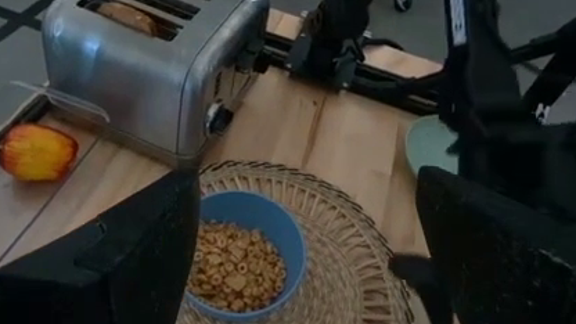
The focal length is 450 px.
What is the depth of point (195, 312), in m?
0.501
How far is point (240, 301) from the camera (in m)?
0.475
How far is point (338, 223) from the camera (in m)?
0.624
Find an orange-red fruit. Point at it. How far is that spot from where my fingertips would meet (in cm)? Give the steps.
Where the fingertips would meet: at (317, 190), depth: about 11.0 cm
Orange-red fruit: at (38, 154), depth: about 54.1 cm
Ahead = object depth - fingertip depth = 54.1 - 11.0 = 43.1 cm
Right of the fingertips: about -29.9 cm
Down from the fingertips: about 3.2 cm
Distance = sqrt(ahead^2 + right^2 + down^2) = sqrt(43.1^2 + (-29.9)^2 + 3.2^2) = 52.6 cm
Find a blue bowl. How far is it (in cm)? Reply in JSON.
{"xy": [243, 209], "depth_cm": 55.3}
